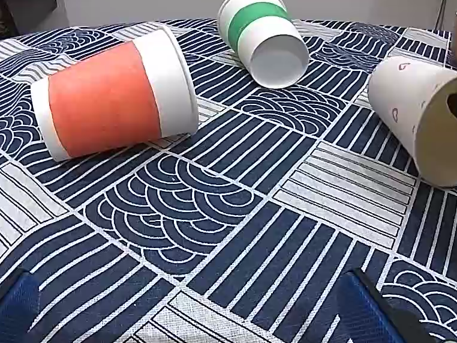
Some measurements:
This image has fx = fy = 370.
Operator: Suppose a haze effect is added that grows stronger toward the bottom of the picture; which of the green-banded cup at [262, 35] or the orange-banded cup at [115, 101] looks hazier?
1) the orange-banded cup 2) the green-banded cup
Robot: 1
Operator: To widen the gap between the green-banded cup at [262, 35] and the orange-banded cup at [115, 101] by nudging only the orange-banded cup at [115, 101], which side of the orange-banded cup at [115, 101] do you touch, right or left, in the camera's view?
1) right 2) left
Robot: 1
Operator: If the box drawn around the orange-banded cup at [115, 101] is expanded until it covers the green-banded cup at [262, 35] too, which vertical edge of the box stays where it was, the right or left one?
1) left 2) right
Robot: 1
